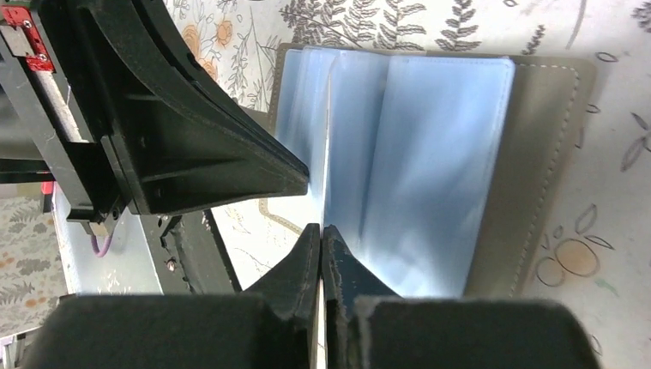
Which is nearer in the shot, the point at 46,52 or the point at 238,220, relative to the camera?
the point at 46,52

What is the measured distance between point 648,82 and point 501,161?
46 mm

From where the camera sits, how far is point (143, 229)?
38.7cm

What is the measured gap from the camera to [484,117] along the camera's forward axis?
0.133m

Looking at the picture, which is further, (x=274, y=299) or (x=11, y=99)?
(x=11, y=99)

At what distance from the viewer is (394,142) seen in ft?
0.525

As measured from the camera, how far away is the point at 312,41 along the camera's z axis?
0.657 ft

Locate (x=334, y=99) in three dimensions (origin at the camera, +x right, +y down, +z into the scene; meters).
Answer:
(0.004, -0.041, 0.179)

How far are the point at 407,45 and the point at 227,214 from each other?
175 millimetres

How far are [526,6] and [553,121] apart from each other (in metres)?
0.041

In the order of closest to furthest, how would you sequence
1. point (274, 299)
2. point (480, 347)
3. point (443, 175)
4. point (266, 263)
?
point (480, 347)
point (274, 299)
point (443, 175)
point (266, 263)

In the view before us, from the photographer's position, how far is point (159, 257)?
1.167 feet

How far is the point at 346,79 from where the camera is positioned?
174 millimetres

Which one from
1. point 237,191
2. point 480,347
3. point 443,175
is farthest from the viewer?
point 237,191

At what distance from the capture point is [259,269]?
24.9 centimetres

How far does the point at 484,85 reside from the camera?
0.133 meters

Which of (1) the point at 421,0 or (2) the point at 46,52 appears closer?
(2) the point at 46,52

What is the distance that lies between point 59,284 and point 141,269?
1866 millimetres

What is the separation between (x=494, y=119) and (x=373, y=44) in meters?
0.071

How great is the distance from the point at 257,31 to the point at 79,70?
5.12 inches

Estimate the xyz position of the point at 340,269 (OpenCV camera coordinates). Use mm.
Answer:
(4, 22, 94)

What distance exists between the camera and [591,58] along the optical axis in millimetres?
115

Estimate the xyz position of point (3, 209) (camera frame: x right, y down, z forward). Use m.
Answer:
(-1.660, 0.131, 1.885)
